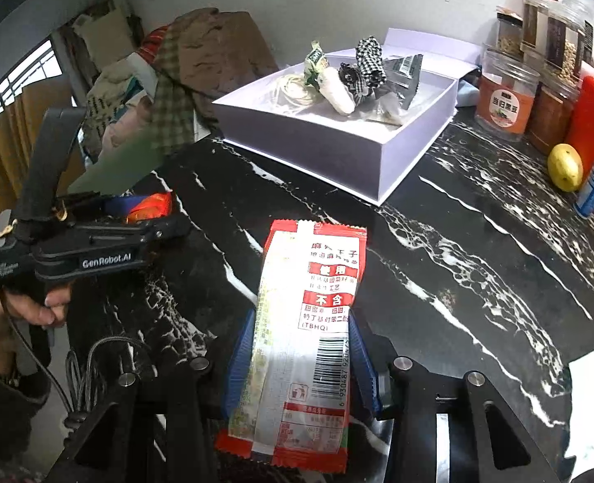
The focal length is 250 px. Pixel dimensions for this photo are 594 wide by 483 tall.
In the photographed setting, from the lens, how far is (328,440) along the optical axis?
0.262 ft

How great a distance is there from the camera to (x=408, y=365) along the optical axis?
7.2cm

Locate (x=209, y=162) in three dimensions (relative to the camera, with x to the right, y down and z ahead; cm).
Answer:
(-10.4, -9.4, 28.1)

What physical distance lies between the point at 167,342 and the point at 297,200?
0.505 feet

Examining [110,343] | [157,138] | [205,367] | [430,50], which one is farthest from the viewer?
[157,138]

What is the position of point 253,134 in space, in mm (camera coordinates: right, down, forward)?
(-47, -115, 253)

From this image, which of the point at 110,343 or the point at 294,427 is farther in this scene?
the point at 110,343

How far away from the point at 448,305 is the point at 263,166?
0.212 m

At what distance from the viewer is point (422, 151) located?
22.9cm

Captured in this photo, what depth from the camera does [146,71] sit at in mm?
549

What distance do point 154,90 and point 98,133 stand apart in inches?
53.58

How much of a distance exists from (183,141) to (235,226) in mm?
630

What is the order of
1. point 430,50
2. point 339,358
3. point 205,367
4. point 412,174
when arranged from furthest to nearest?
point 430,50 > point 412,174 > point 339,358 > point 205,367

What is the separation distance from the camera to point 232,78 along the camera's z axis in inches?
27.09

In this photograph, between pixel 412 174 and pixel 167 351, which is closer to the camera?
pixel 167 351

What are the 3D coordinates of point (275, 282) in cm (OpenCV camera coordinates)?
(-1.1, 2.1, 13.2)

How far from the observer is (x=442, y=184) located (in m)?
0.203

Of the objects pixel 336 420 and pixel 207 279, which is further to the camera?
pixel 207 279

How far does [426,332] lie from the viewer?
132mm

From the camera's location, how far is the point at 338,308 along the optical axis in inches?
4.73

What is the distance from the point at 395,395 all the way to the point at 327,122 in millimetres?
297

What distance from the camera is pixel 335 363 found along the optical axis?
0.102 metres

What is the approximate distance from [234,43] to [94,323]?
2.872 feet
